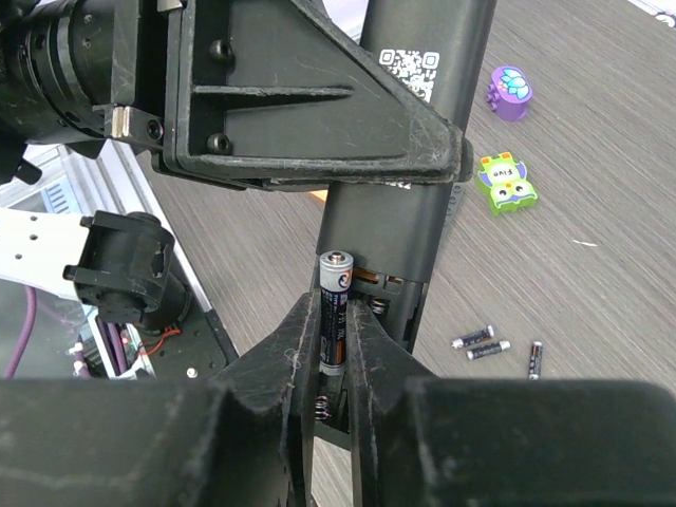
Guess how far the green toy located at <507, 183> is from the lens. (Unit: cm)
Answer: The distance between the lens and the green toy located at <507, 183> is 50.8 centimeters.
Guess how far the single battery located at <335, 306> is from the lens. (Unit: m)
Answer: The single battery located at <335, 306> sits 0.136 meters from the camera.
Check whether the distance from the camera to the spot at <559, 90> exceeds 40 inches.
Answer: No
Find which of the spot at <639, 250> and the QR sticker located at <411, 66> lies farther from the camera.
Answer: Ranking the spot at <639, 250> and the QR sticker located at <411, 66> by depth, the farther comes out as the spot at <639, 250>.
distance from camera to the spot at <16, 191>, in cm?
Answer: Relative to the camera, the spot at <16, 191> sits at a depth of 60.4 centimeters.
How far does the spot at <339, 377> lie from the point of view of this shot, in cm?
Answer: In camera coordinates, the spot at <339, 377> has a depth of 14.2 centimeters.
